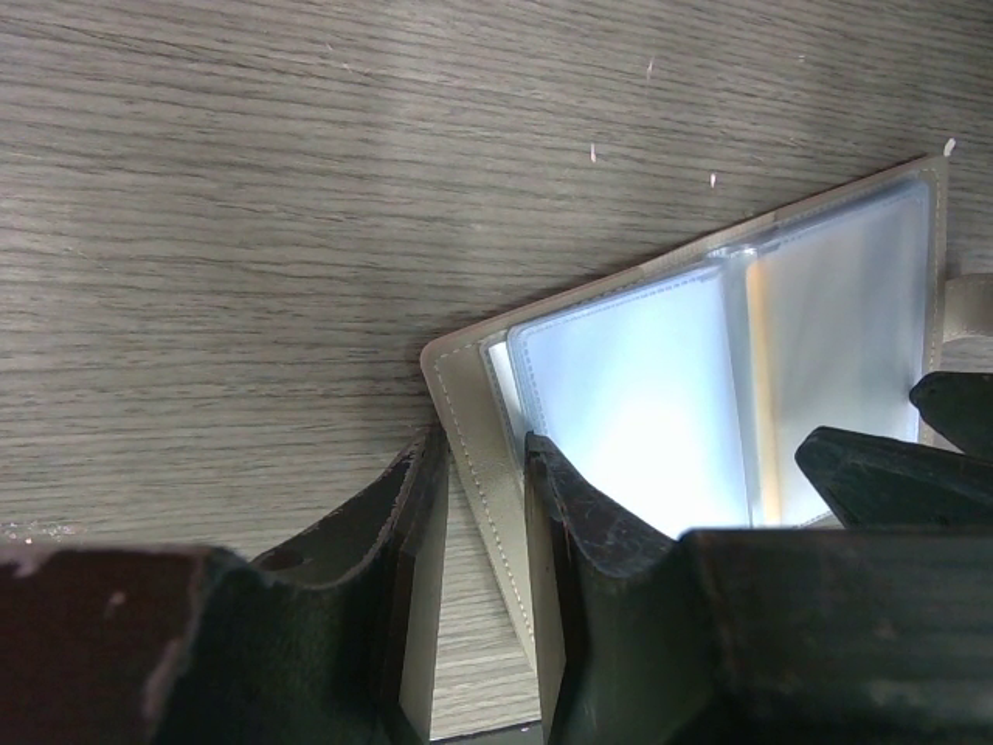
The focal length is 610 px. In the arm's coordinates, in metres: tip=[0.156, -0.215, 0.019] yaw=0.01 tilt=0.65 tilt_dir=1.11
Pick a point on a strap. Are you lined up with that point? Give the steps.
Strap: pixel (967, 294)
Spot straight below the gripper: (478, 443)
Offset right in the image ≈ 0.154 m
Offset up in the image ≈ 0.031 m
Image right, in the arm's axes = (cos(yaw), sin(yaw)) = (cos(0.01), sin(0.01)) = (1.000, 0.010)
Image up, in the arm's axes = (-sin(yaw), cos(yaw)) = (-0.010, 1.000)
Move = offset right * image right + offset up * image up = 0.154 * (1.000, 0.010) + 0.031 * (-0.010, 1.000) = (0.154, 0.033) m
Goal = tip + move = (0.156, -0.215) + (0.154, 0.033) = (0.310, -0.182) m
Length of the move = sqrt(0.154^2 + 0.033^2) = 0.157 m
Lined up (within 0.02 m)? 0.157 >= 0.02, so no
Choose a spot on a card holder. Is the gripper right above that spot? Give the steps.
Card holder: pixel (840, 267)
Spot straight below the gripper: (478, 443)
Offset right in the image ≈ 0.102 m
Offset up in the image ≈ 0.041 m
Image right, in the arm's axes = (cos(yaw), sin(yaw)) = (cos(0.01), sin(0.01)) = (1.000, 0.010)
Image up, in the arm's axes = (-sin(yaw), cos(yaw)) = (-0.010, 1.000)
Move = offset right * image right + offset up * image up = 0.102 * (1.000, 0.010) + 0.041 * (-0.010, 1.000) = (0.102, 0.042) m
Goal = tip + move = (0.156, -0.215) + (0.102, 0.042) = (0.258, -0.173) m
Length of the move = sqrt(0.102^2 + 0.042^2) = 0.110 m
Lined up (within 0.02 m)? 0.110 >= 0.02, so no
